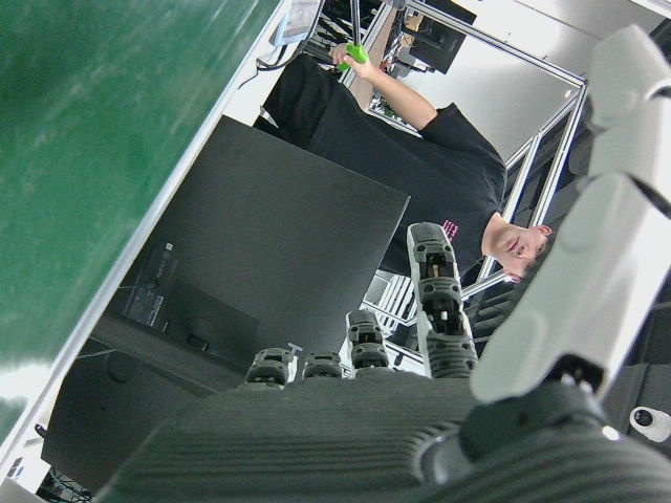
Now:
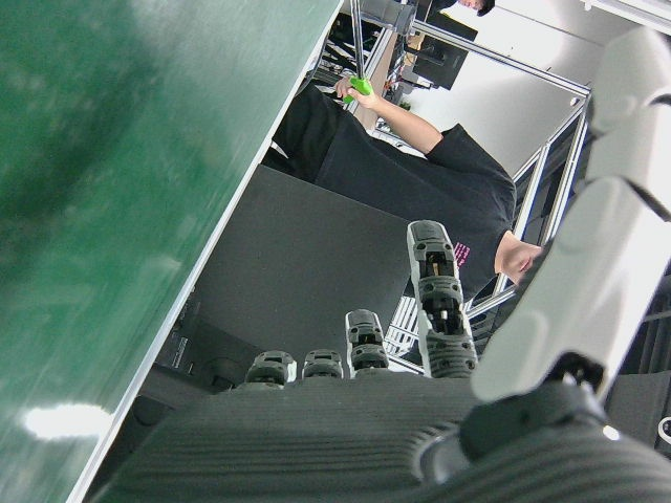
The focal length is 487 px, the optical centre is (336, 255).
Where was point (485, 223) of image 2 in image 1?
[475, 203]
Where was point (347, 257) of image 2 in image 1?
[330, 220]
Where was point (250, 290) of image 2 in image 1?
[229, 250]
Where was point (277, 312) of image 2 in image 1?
[256, 274]
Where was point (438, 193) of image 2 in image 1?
[428, 172]
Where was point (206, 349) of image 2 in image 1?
[182, 308]
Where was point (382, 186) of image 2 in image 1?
[371, 162]
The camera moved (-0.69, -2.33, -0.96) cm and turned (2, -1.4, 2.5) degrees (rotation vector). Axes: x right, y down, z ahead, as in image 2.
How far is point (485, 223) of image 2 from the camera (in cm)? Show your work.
In image 1: (475, 203)
Lens distortion: small
Without the rotation = (475, 203) rotated by (-2, 1.4, -2.5) degrees = (485, 214)
Shift in y = 214 - 223 = -9 px, too small to triangulate
Estimated depth ≈ 153.9 cm
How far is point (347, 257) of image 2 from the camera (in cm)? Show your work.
In image 1: (330, 220)
Lens distortion: small
Without the rotation = (330, 220) rotated by (-2, 1.4, -2.5) degrees = (341, 237)
Shift in y = 237 - 257 = -20 px
Pixels from centre = 237 - 255 = -18 px
Depth = (focal length · move down - pixels from centre · move ahead) / shift = (487 · (-2.33) - (-18) · (-0.96)) / (-20) = (-1134.71 - 17.28) / (-20) = -1151.99 / (-20) = 57.6 cm
